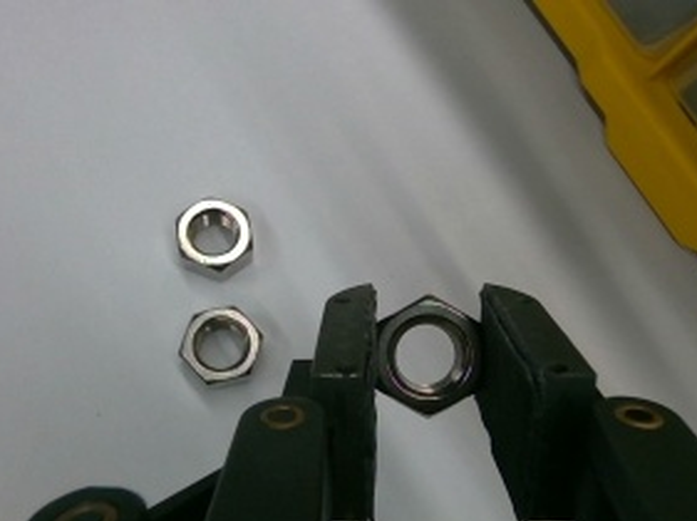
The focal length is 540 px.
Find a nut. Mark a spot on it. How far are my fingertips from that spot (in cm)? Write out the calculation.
Where the fingertips would meet: at (423, 329), depth ≈ 11.2 cm
Nut: at (212, 212), depth ≈ 16.0 cm
Forward = object depth - fingertip depth = 16.0 - 11.2 = 4.8 cm
Right of the fingertips ≈ -5.9 cm
Down from the fingertips ≈ -3.2 cm
Distance = sqrt(forward^2 + right^2 + down^2) = sqrt(4.8^2 + (-5.9)^2 + (-3.2)^2) = 8.3 cm
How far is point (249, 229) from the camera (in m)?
0.159
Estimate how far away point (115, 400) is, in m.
0.149
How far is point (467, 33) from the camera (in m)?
0.210
